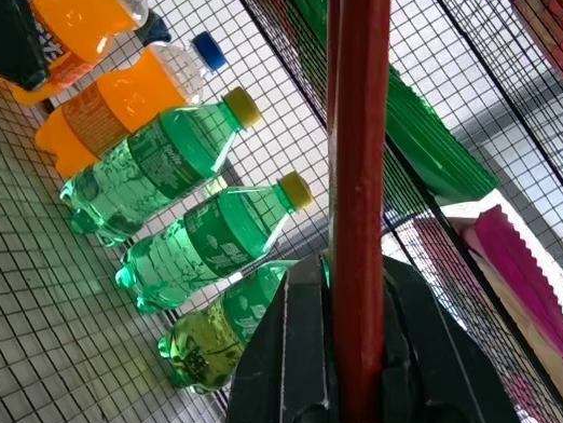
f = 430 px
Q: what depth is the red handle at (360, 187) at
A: ~6.1cm.
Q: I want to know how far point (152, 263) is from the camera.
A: ~31.0cm.
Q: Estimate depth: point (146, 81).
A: ~32.1cm.
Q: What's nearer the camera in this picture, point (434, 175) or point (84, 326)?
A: Point (434, 175).
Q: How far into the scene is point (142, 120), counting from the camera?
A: ~31.9cm.
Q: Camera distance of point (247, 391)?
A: ~6.0cm.
